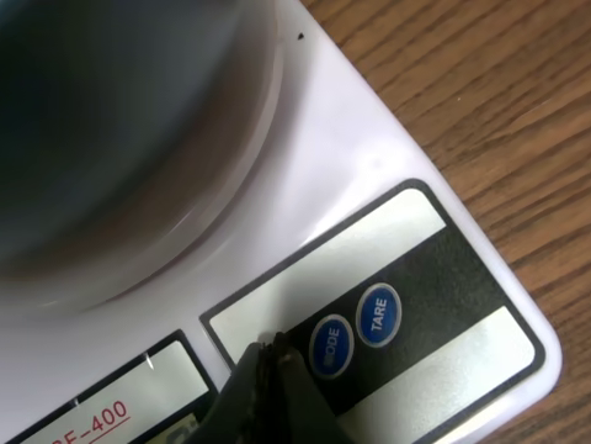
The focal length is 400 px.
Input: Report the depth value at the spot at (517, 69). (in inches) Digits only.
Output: 5.2
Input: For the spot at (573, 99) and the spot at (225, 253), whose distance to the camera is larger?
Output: spot at (573, 99)
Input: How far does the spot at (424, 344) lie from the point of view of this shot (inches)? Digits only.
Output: 3.9
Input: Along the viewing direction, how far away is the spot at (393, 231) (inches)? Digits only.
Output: 4.1
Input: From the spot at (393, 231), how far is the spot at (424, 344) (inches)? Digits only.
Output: 1.1
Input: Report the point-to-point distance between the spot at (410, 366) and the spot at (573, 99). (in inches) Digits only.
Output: 3.9
